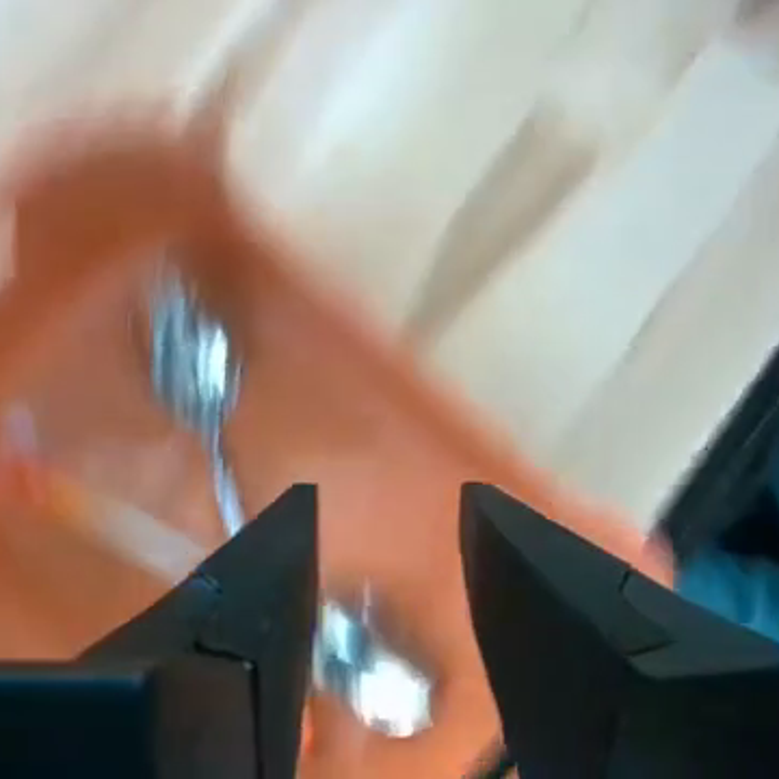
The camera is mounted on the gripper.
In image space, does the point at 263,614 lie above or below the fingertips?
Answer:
Below.
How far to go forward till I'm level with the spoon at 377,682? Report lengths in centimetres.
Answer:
10.1 centimetres.
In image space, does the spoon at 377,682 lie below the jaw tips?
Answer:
Yes.
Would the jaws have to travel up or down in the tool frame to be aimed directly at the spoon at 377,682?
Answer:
Down.
